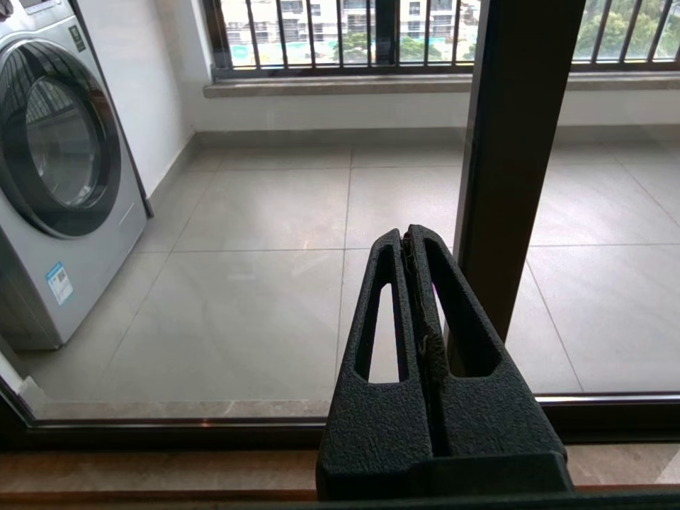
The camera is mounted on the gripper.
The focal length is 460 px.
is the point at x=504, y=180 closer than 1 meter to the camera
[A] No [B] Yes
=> B
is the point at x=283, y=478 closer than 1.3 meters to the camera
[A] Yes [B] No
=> A
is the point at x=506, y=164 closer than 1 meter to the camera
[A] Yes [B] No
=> A
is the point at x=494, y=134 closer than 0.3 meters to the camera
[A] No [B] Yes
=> A
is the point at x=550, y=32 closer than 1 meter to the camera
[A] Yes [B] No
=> A
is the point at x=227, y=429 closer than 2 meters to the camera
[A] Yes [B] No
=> A
